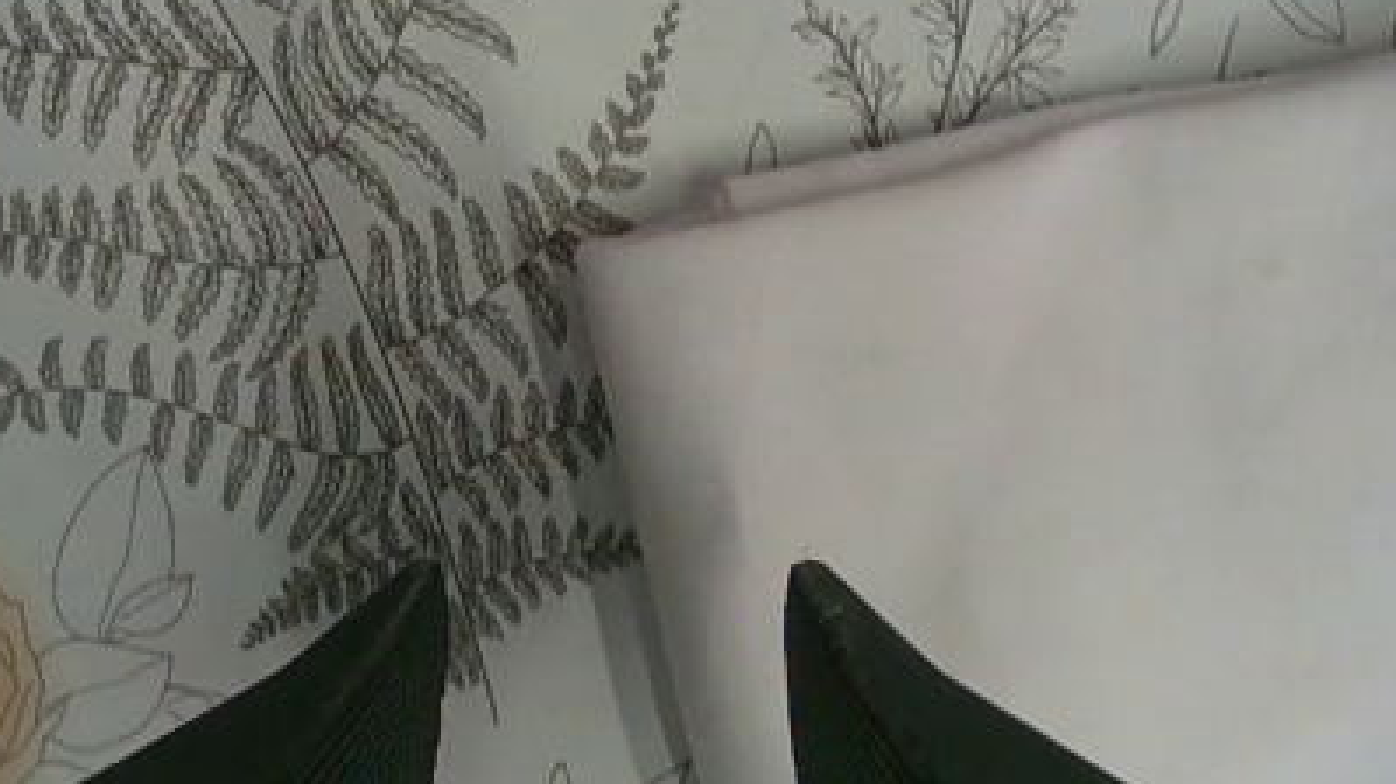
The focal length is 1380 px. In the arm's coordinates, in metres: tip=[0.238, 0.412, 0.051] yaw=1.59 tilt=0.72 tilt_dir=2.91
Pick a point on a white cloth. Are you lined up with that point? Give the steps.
White cloth: pixel (1271, 432)
Going straight down, the gripper lands at: (560, 514)
Error right in the picture: about 0.090 m
Error up in the picture: about 0.011 m
Picture right, in the arm's axes = (cos(yaw), sin(yaw)) = (cos(1.59), sin(1.59)) = (-0.019, 1.000)
Picture up, in the arm's axes = (-sin(yaw), cos(yaw)) = (-1.000, -0.019)
Move = error right * picture right + error up * picture up = 0.090 * (-0.019, 1.000) + 0.011 * (-1.000, -0.019) = (-0.013, 0.090) m
Target = tip + move = (0.238, 0.412) + (-0.013, 0.090) = (0.225, 0.502) m
Distance to move = sqrt((-0.013)^2 + 0.090^2) = 0.091 m
Lined up (within 0.02 m)? 0.091 >= 0.02, so no
